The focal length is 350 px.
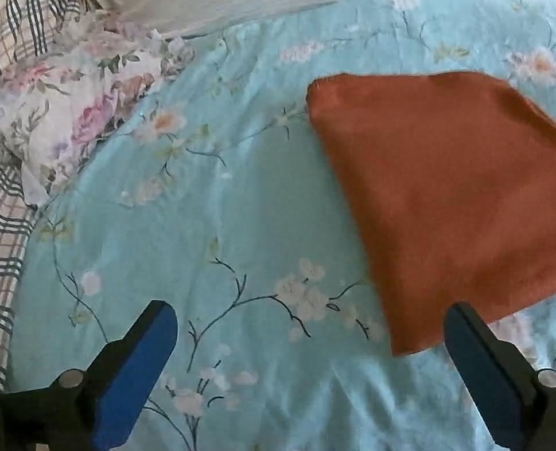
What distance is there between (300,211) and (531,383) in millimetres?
266

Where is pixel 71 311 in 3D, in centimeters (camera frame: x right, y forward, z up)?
(-21.1, 31.1, -8.9)

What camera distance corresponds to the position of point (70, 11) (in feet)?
1.861

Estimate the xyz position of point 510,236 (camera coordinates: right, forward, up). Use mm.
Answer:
(159, 207, -10)

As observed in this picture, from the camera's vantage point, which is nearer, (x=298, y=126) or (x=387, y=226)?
(x=387, y=226)

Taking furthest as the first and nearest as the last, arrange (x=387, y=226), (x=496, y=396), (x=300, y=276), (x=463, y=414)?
(x=300, y=276)
(x=387, y=226)
(x=463, y=414)
(x=496, y=396)

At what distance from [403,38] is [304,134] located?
26.4cm

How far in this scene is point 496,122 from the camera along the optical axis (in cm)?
28.7

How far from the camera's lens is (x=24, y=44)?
1.555ft

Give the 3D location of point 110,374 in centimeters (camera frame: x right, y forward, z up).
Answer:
(-4.2, 7.6, -3.7)

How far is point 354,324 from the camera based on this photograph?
23.2 centimetres

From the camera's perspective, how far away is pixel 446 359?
0.199 meters

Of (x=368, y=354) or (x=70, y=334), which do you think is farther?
(x=70, y=334)

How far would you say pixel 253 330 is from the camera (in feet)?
0.834

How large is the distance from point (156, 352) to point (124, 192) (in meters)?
0.364

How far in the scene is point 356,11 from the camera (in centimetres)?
54.4

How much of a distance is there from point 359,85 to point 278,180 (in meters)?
0.148

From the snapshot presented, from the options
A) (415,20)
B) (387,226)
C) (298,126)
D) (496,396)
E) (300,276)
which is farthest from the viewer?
(415,20)

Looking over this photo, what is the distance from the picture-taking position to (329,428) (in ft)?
0.674

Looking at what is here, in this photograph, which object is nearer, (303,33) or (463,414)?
(463,414)

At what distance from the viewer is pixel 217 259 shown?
310 mm

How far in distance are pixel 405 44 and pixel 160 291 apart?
478mm

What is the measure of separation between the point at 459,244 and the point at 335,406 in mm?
135
